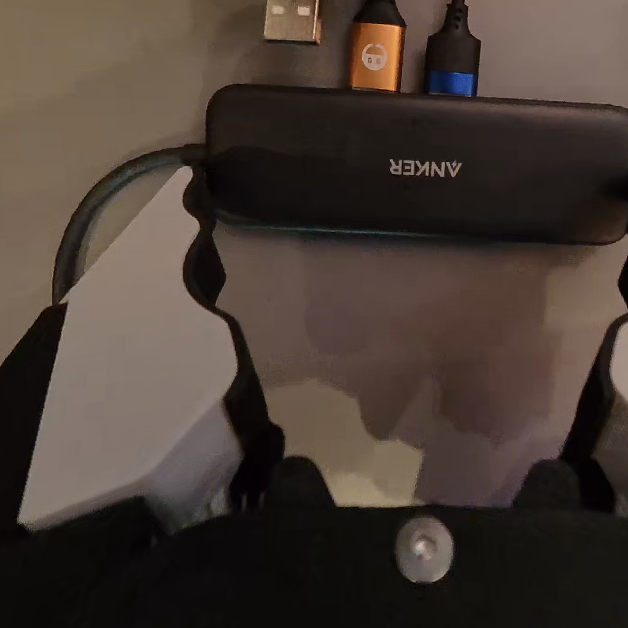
For the spot at column 156, row 267 and the flat black hub near column 422, row 162, whose distance to the camera is larger?
The flat black hub near column 422, row 162, it's more distant.
The spot at column 437, row 605 and the spot at column 183, row 504: which of them is farther from the lens?
The spot at column 183, row 504 is deeper.
Which of the spot at column 283, row 74 and the spot at column 50, row 452 is at the greater distance from the camera?
The farther one is the spot at column 283, row 74.
Report the point-to-point distance between the flat black hub near column 422, row 162 and the spot at column 62, row 112. In millimeters, please.
Just about 106 mm.
Estimate the distance that separates the spot at column 590, row 505 and the spot at column 183, row 504. In millimeters, please.
My estimate is 144 mm.
